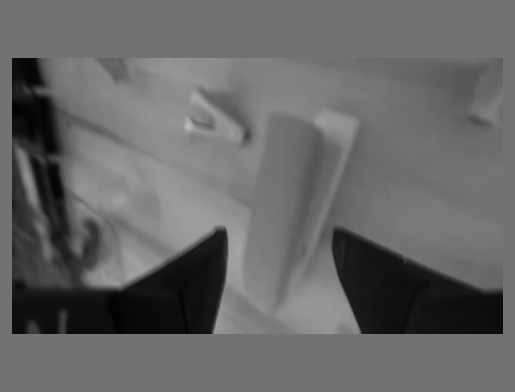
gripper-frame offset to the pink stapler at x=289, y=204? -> 0.5 centimeters right, then 0.9 centimeters up, then 2.2 centimeters forward
